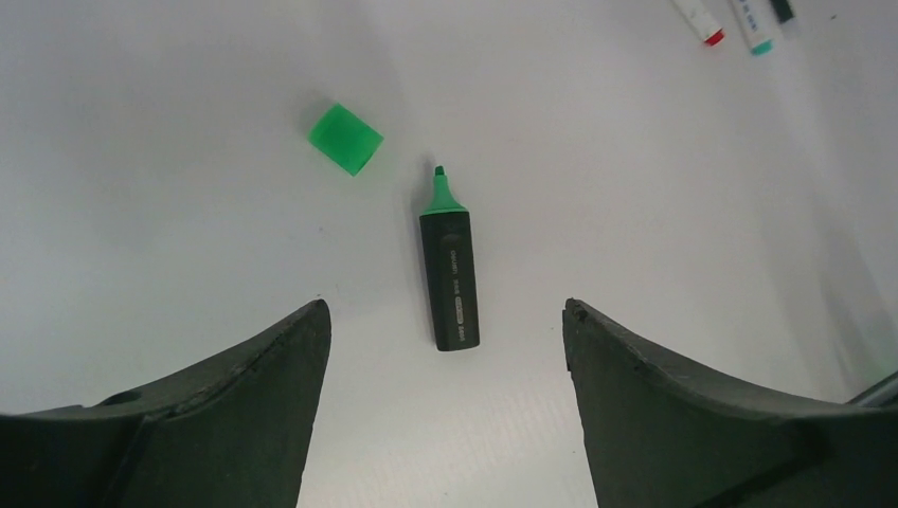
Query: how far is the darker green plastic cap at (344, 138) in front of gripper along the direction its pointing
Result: Something like 116 mm.
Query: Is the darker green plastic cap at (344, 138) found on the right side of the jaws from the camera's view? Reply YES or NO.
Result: NO
